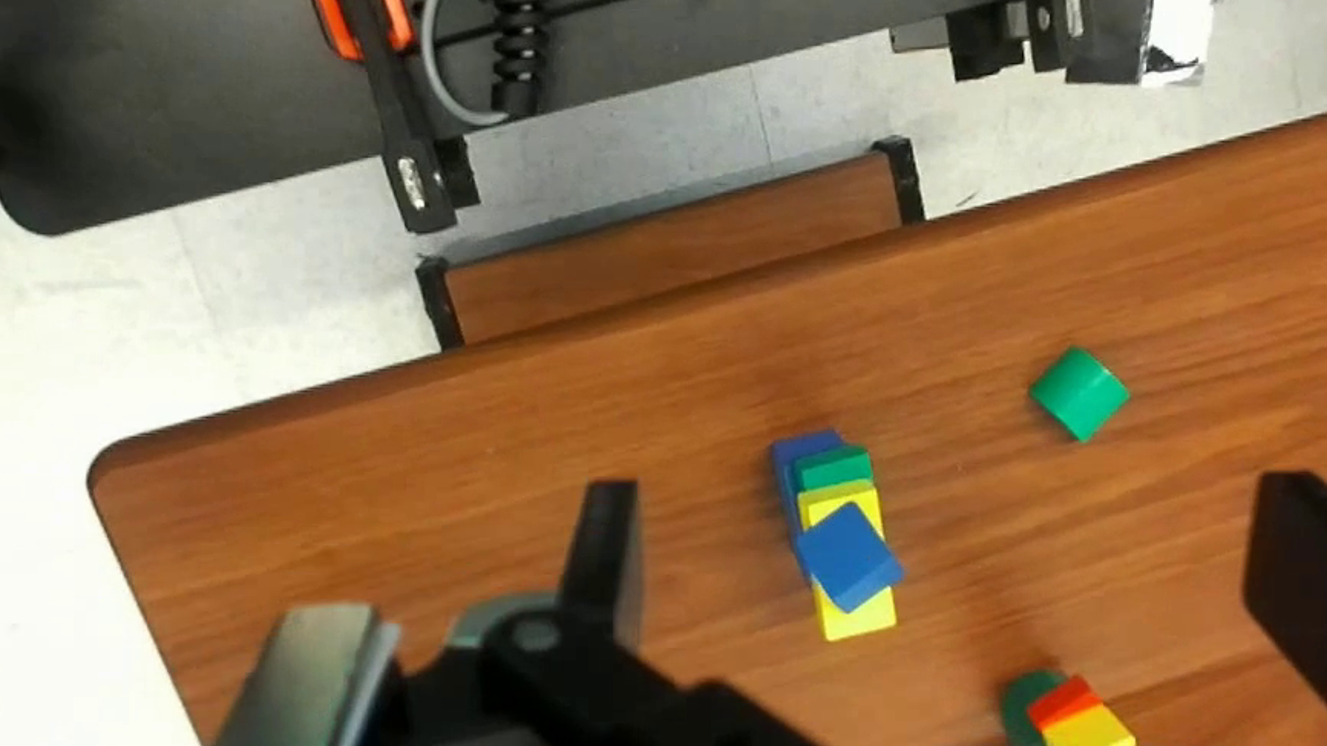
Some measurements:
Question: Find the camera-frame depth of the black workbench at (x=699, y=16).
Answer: about 18.1 in

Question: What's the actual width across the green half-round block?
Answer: about 1.5 in

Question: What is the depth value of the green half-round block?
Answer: about 19.9 in

